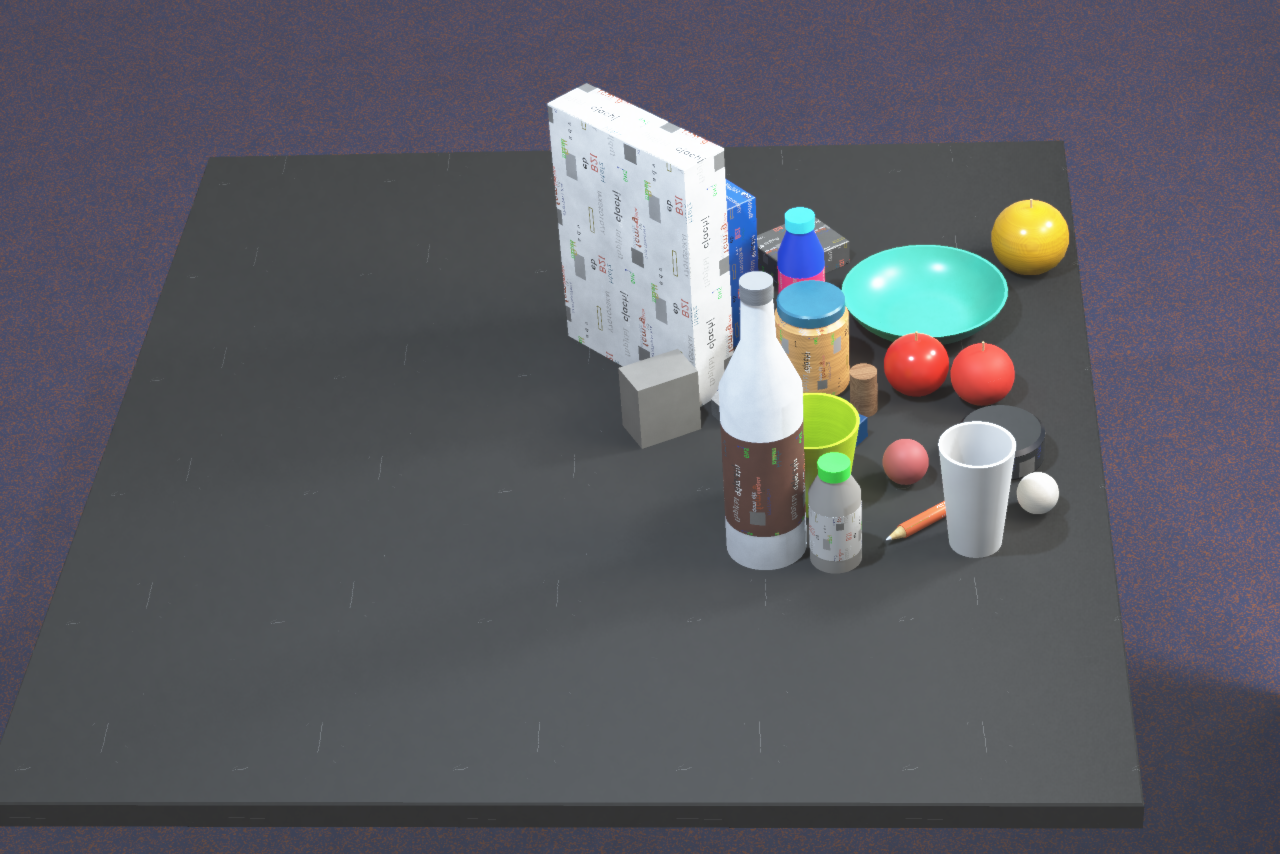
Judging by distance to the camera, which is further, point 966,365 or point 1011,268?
point 1011,268

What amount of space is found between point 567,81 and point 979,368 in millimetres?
2506

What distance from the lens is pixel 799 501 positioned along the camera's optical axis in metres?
2.533

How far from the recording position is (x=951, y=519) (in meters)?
2.542

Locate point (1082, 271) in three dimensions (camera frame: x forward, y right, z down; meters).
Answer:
(4.493, 0.728, -0.256)

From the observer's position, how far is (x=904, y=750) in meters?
2.356

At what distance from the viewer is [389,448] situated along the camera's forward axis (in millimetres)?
2748

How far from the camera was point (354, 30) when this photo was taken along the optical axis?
209.01 inches

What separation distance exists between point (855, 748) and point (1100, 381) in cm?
198.9

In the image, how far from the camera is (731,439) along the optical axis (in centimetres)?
248.4

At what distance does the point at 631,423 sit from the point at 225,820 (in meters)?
0.611

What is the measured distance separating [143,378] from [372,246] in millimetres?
324

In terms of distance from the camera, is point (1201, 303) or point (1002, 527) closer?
point (1002, 527)

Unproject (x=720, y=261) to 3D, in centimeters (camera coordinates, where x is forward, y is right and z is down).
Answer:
(269.7, 8.0, -16.3)

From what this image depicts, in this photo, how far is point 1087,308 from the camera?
4408 mm

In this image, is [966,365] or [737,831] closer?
[966,365]

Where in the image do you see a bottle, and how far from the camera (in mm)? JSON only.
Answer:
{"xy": [762, 439], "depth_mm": 2468}

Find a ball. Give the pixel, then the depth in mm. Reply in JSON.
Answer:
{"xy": [905, 461], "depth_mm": 2622}

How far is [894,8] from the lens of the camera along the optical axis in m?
5.251
